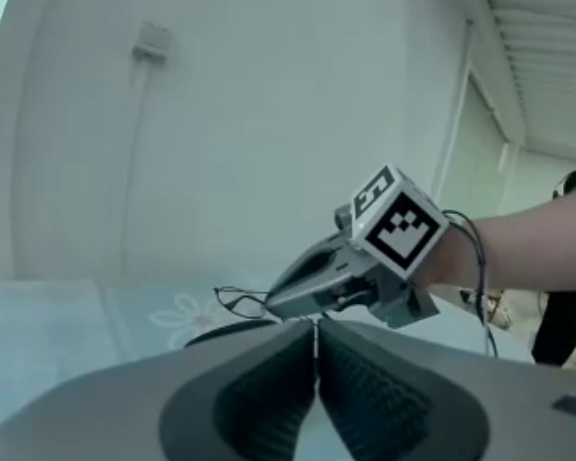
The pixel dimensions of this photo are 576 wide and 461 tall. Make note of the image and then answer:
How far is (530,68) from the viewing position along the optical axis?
5.754 ft

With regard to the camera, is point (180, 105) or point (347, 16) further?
point (347, 16)

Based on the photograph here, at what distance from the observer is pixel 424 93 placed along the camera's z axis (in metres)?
1.327

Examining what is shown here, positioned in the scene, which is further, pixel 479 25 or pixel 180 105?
pixel 479 25

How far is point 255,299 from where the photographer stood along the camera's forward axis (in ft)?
1.737

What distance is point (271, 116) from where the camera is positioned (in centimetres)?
80.7

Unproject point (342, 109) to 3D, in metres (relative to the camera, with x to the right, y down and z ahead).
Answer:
(0.212, -0.481, 0.981)

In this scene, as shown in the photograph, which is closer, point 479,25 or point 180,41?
point 180,41

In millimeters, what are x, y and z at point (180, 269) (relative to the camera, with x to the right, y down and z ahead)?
(-333, 126, 823)

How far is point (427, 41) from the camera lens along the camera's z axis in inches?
46.20

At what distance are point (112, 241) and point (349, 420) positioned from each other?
0.756 meters

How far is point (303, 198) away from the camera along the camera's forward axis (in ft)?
3.393

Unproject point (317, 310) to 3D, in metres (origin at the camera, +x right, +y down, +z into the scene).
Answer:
(0.028, 0.080, 0.263)

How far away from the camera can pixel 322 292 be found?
252 millimetres

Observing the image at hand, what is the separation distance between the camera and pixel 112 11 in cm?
43.7

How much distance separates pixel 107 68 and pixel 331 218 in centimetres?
97.8

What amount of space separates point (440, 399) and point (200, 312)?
45.1 cm

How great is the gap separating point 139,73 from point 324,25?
640mm

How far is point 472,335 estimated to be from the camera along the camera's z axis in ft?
1.781

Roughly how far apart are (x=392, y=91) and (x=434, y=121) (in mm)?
619

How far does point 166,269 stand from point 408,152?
1365 mm

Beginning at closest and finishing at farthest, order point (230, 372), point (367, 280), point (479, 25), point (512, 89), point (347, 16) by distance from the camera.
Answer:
1. point (230, 372)
2. point (367, 280)
3. point (347, 16)
4. point (479, 25)
5. point (512, 89)

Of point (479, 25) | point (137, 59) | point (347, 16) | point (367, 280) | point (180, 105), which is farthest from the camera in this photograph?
point (479, 25)
